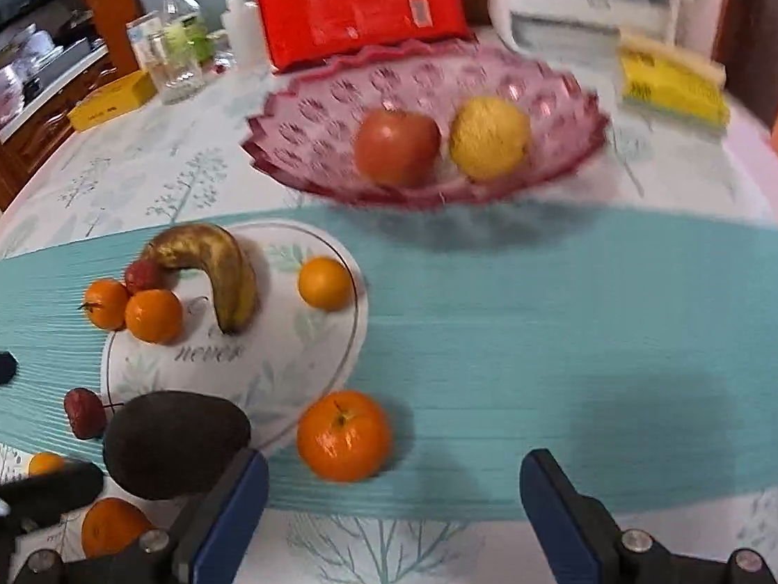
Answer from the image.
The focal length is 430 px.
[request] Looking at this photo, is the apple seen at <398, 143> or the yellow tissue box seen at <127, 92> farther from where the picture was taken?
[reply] yellow tissue box
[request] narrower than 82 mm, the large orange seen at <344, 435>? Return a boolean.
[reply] true
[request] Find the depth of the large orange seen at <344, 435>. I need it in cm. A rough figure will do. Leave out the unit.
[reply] 18
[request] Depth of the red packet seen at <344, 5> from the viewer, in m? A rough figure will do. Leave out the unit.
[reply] 0.44
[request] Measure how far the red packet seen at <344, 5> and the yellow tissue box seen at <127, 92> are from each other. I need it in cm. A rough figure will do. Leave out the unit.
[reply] 41
